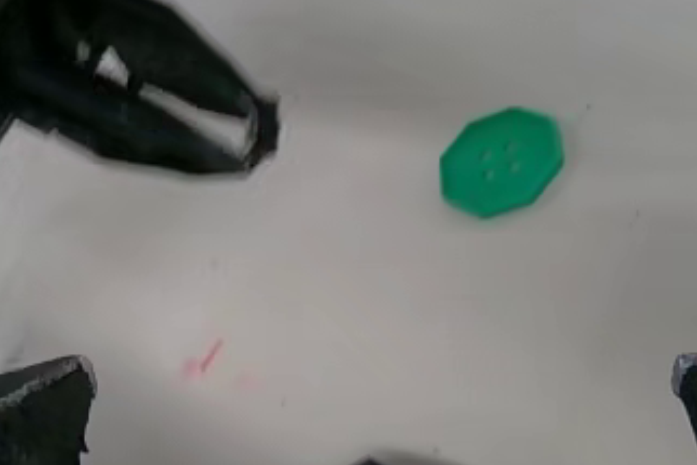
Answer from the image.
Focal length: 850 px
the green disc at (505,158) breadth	4.3 centimetres
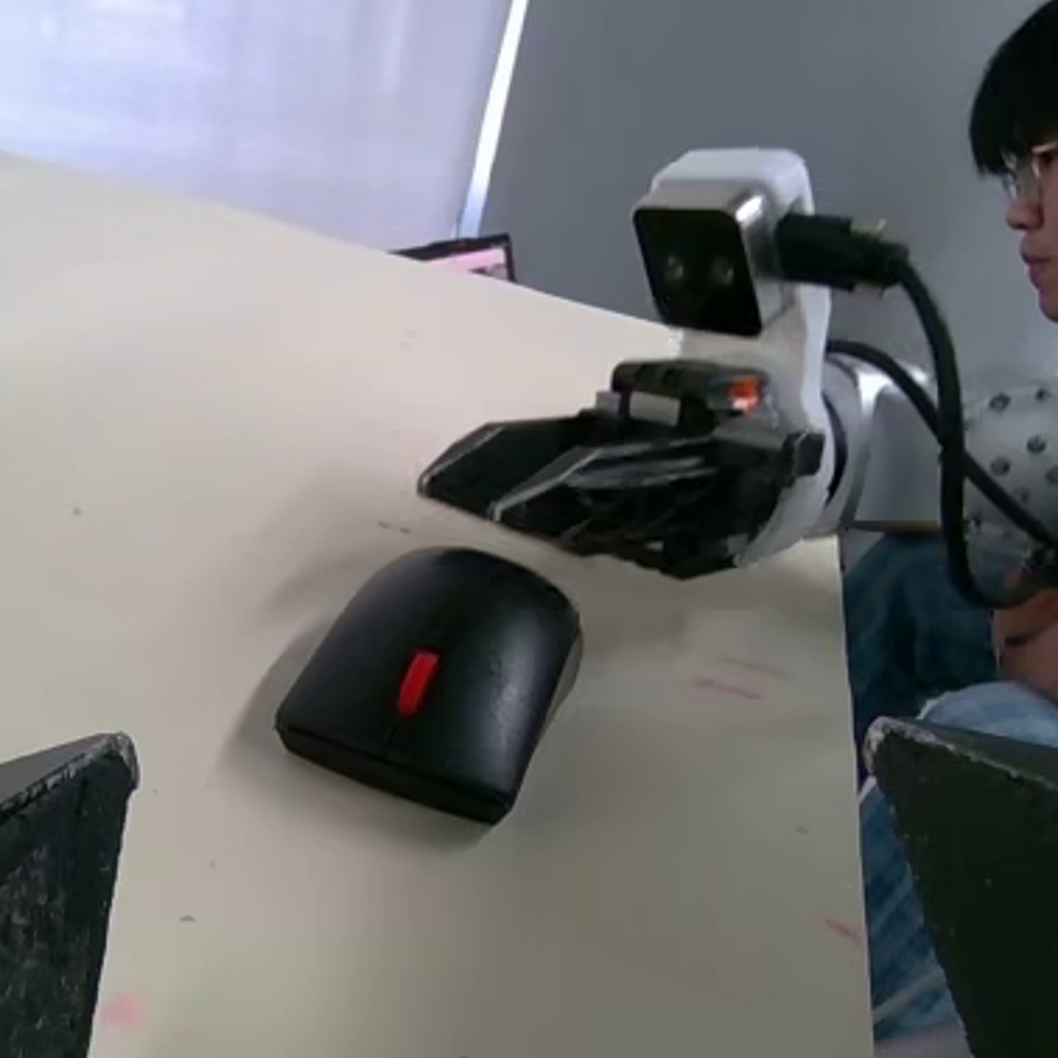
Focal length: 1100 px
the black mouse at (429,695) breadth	5.6 centimetres
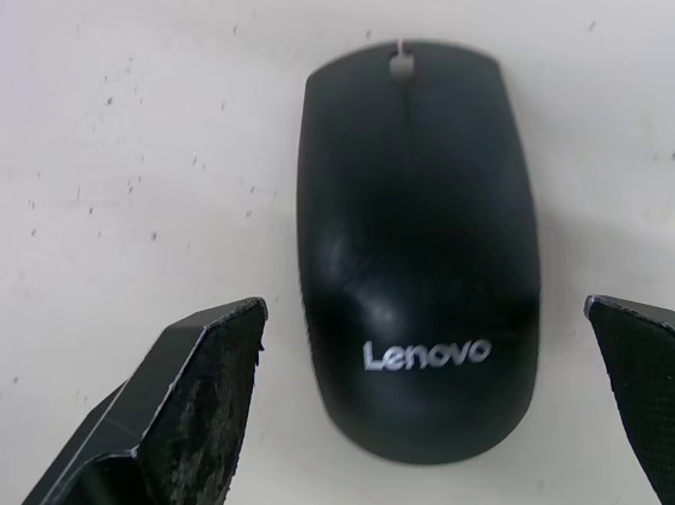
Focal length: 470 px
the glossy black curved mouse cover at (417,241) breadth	5.4 centimetres
